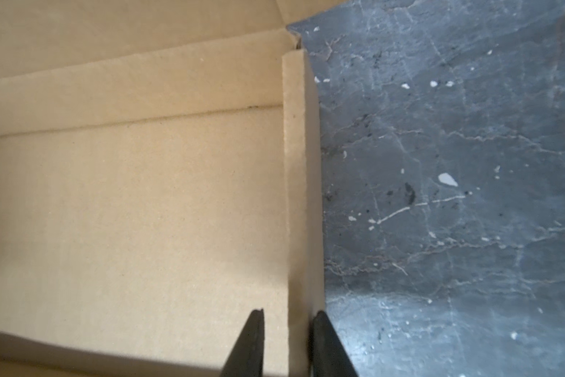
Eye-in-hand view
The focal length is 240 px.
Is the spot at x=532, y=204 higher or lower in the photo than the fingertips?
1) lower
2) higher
2

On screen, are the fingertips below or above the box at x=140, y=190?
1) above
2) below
2

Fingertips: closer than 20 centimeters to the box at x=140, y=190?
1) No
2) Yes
2

